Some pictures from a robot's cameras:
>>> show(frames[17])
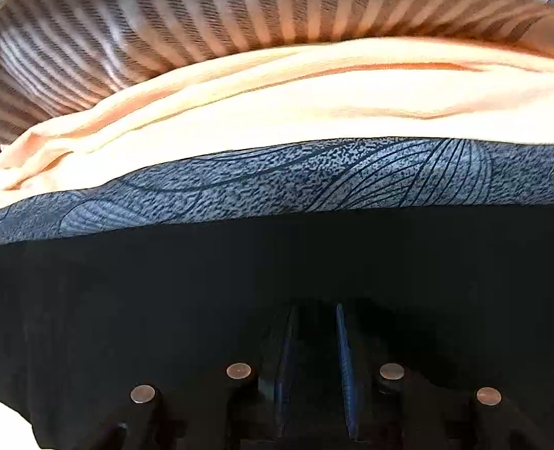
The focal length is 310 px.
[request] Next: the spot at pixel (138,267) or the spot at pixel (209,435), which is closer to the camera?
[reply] the spot at pixel (209,435)
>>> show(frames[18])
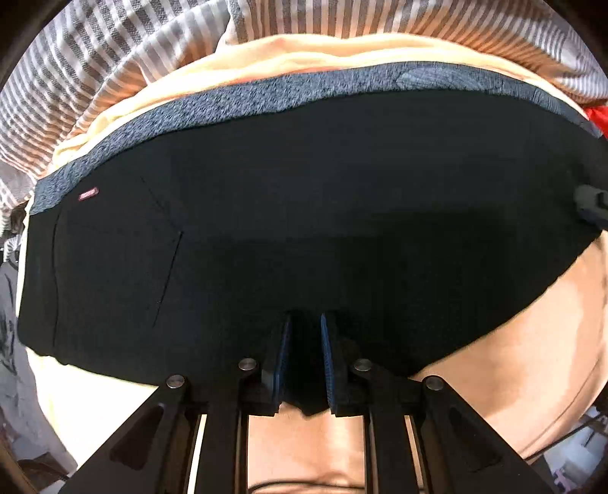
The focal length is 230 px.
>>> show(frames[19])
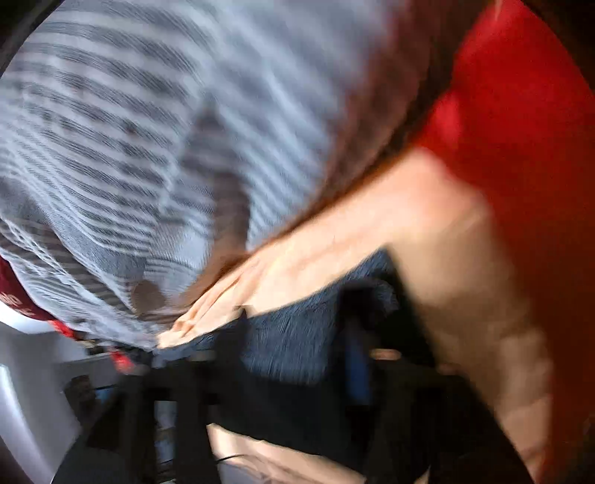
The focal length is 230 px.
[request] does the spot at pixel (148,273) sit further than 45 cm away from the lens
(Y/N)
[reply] N
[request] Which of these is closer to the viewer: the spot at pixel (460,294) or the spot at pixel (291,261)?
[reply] the spot at pixel (460,294)
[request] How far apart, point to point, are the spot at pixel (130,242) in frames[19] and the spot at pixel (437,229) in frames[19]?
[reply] 25.3 cm
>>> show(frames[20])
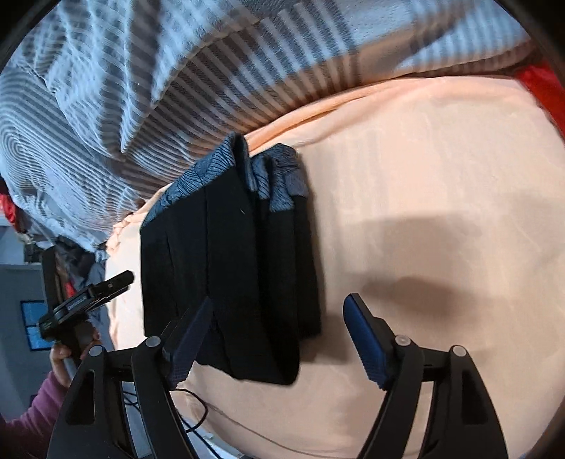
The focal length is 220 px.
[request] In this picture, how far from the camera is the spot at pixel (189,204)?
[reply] 18.4 cm
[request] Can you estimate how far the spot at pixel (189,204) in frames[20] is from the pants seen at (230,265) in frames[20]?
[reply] 7.4 cm
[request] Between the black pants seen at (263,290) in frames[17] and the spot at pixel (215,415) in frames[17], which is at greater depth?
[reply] the black pants seen at (263,290) in frames[17]
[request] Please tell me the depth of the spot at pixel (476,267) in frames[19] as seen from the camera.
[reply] 11.7 cm
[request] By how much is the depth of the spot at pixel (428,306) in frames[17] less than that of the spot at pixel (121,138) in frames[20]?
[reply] 6.7 cm
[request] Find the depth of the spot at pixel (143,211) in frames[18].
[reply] 12.2 cm
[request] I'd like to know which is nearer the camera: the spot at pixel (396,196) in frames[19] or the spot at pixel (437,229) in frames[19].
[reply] the spot at pixel (437,229) in frames[19]
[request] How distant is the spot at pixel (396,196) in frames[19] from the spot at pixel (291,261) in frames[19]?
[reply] 12.5 cm
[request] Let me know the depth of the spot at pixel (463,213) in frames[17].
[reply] 14.5 cm
